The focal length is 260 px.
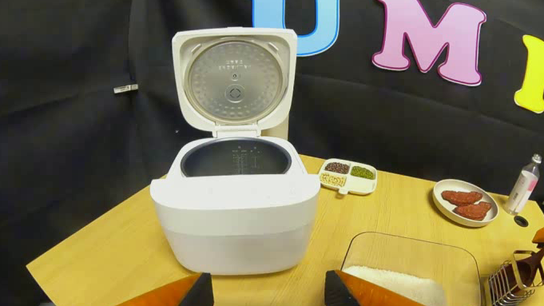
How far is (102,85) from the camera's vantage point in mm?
794

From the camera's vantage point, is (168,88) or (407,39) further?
(168,88)

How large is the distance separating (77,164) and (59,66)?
421 mm

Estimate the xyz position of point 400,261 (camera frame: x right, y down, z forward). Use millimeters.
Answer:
(245, 230, 398)

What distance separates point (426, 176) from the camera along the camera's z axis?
0.743m

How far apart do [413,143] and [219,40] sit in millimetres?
656

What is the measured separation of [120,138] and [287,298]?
93.9 cm

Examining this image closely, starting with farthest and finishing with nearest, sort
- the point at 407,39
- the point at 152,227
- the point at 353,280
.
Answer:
1. the point at 407,39
2. the point at 152,227
3. the point at 353,280

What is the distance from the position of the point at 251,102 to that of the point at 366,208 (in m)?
0.381

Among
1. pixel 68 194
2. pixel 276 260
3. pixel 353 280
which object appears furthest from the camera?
pixel 68 194

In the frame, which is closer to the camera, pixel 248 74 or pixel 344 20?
pixel 248 74

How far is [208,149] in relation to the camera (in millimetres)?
519

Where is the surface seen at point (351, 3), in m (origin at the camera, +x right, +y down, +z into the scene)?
(0.244, -0.516, 0.624)

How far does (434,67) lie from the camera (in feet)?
1.995

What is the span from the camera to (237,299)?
32.9 centimetres

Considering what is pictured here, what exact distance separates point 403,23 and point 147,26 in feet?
3.034

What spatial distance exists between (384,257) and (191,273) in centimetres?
35.3

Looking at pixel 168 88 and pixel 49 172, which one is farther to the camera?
pixel 168 88

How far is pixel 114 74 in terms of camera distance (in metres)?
0.825

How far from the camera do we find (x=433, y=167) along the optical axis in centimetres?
72.3

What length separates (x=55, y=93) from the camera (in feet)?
2.038

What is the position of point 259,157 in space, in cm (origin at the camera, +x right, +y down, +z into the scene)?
(-2.8, 1.2, 55.1)

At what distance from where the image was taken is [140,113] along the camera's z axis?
3.156 feet
